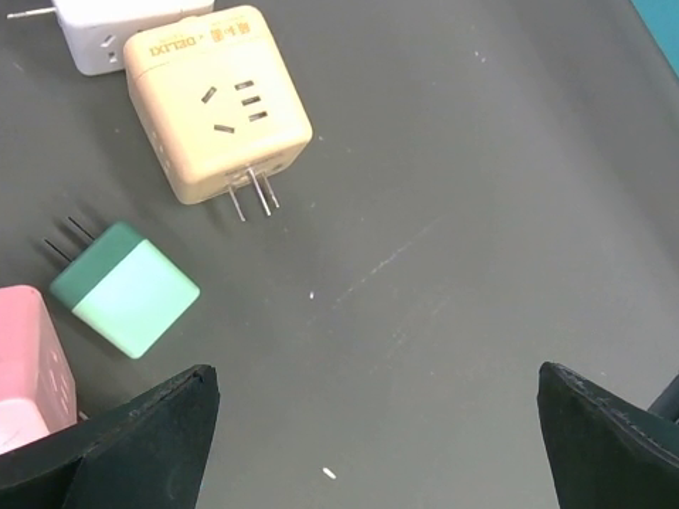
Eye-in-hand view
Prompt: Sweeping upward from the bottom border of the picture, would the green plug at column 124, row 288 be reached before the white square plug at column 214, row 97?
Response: yes

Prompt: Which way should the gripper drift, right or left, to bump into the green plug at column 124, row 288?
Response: left

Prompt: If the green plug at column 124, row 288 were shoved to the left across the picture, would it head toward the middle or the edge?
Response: the edge

